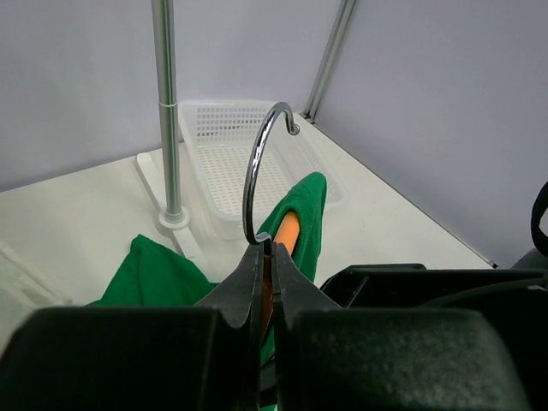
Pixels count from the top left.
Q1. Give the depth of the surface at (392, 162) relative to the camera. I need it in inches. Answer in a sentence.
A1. Relative to the camera, the surface at (392, 162) sits at a depth of 35.6 inches.

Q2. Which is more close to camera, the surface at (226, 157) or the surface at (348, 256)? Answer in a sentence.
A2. Between the surface at (226, 157) and the surface at (348, 256), the one closer to the camera is the surface at (348, 256).

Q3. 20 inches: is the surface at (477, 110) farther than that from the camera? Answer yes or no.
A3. yes

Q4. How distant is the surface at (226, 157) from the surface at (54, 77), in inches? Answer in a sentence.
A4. Taking depth into account, the surface at (54, 77) and the surface at (226, 157) are 14.0 inches apart.

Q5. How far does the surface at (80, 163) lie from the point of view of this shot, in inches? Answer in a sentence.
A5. The camera depth at the surface at (80, 163) is 25.4 inches.

